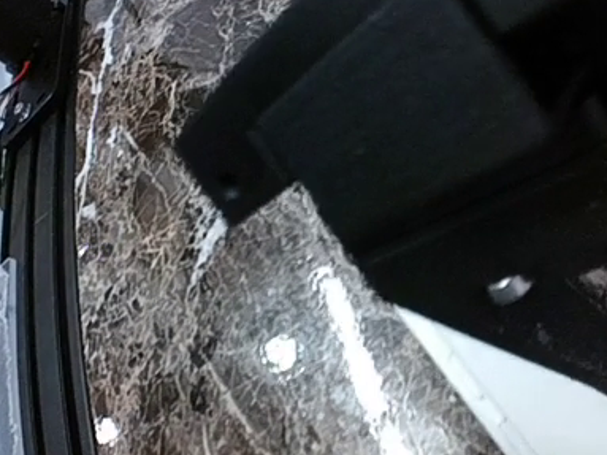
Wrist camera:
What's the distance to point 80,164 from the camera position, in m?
The depth is 0.279 meters.
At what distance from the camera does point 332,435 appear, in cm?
I'd estimate 14.6 centimeters.
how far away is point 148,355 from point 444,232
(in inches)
It comes to 6.4 inches.
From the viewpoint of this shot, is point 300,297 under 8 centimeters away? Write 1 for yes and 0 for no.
0
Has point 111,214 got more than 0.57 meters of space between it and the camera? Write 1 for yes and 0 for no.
0
